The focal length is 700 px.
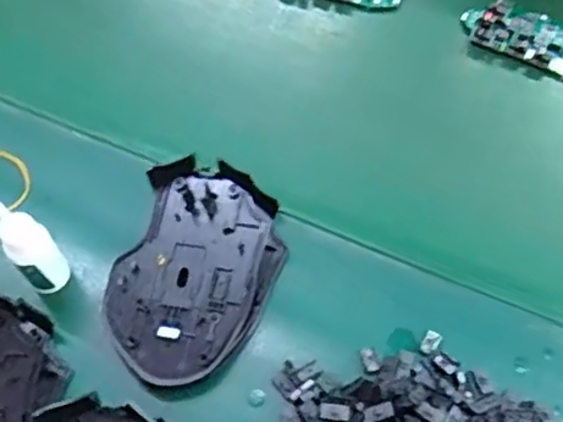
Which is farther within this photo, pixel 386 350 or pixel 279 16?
pixel 279 16

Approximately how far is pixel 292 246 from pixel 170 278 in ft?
0.236

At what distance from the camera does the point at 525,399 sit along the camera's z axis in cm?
34.5

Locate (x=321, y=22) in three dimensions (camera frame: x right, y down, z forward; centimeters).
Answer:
(2.8, -13.3, 49.5)

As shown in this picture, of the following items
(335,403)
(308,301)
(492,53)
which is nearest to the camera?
(335,403)

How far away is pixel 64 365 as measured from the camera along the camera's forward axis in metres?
0.362

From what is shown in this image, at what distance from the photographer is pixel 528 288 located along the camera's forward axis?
39.3 cm

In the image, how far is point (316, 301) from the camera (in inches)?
14.89

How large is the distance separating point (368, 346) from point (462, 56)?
8.95 inches

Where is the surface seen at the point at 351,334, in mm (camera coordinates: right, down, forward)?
(36, 65, 368)

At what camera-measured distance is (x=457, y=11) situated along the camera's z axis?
0.497m

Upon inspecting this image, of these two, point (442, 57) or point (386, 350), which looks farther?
point (442, 57)

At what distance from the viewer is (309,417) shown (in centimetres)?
33.8

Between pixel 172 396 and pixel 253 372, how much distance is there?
43mm

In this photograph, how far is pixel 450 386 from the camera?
0.347 metres

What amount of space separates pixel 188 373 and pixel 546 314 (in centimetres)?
19.4

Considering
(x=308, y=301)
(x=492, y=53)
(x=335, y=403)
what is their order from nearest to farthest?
(x=335, y=403), (x=308, y=301), (x=492, y=53)

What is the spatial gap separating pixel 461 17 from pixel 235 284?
26.2 centimetres

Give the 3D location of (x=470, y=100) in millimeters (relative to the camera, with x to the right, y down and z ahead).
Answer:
(127, -74, 469)

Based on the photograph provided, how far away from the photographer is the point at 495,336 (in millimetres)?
369

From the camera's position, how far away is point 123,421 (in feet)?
1.054

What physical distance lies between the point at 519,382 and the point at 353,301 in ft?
0.306

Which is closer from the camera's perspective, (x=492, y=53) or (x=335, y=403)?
(x=335, y=403)
